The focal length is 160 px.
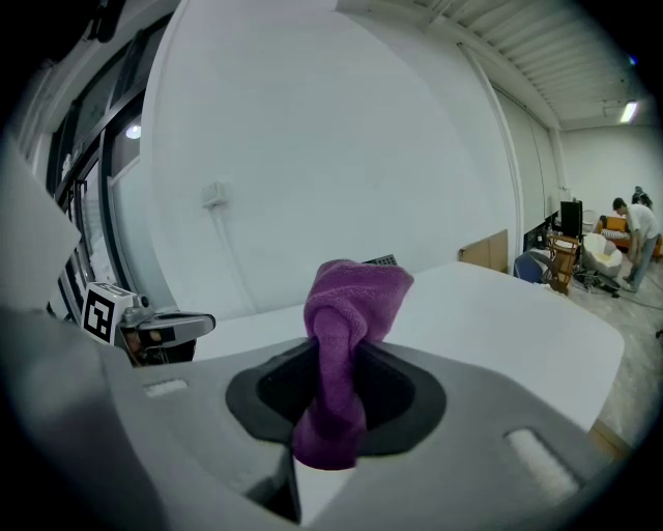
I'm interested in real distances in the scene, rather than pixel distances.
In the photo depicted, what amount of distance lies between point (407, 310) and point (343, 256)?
0.337 meters

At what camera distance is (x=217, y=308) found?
591 millimetres

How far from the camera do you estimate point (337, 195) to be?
58.1 cm

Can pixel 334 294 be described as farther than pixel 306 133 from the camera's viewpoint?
No

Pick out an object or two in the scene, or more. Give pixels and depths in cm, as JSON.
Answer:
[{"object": "cloth", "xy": [350, 302], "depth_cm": 10.2}]

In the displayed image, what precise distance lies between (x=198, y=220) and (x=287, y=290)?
47.4 cm

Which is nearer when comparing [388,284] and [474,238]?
[388,284]

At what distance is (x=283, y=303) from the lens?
0.639 m

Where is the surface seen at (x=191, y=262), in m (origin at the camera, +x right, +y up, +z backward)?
(-0.606, -0.001, -0.531)

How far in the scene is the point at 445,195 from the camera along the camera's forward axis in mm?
659

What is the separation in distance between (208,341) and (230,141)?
769 mm

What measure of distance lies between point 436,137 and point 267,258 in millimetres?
997

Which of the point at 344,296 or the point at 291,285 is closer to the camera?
the point at 344,296

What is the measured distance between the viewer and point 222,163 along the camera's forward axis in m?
0.475

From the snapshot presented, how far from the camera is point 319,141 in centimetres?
51.9

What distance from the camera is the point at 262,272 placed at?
23.49 inches

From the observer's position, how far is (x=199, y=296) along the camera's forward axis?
56.4cm

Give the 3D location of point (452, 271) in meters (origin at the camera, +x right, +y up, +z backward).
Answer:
(0.450, -0.033, -0.512)
